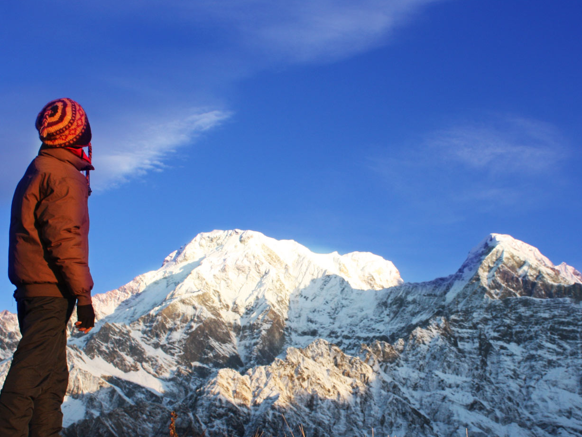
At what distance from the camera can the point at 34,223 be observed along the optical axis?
6.54m

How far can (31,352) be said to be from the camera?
6358 millimetres

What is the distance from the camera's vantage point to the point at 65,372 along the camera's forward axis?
691 centimetres

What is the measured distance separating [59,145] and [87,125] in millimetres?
468

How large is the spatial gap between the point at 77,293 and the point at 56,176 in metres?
1.18

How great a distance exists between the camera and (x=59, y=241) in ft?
21.0

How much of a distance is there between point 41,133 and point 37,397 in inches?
105

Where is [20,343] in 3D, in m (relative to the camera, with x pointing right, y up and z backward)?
(-2.61, -1.21, -6.54)

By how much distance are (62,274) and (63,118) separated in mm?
1712

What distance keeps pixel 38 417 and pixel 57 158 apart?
8.44 feet

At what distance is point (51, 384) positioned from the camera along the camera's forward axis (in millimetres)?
6616

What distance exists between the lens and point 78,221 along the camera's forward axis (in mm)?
6624

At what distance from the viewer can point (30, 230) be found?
6.49 metres

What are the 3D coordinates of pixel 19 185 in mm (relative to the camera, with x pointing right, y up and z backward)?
(-2668, 326, -6733)

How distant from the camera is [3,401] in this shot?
20.2ft

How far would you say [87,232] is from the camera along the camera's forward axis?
6.83 meters

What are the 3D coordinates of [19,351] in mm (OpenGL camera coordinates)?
(-2537, -1253, -6349)

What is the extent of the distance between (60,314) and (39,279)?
0.39 m
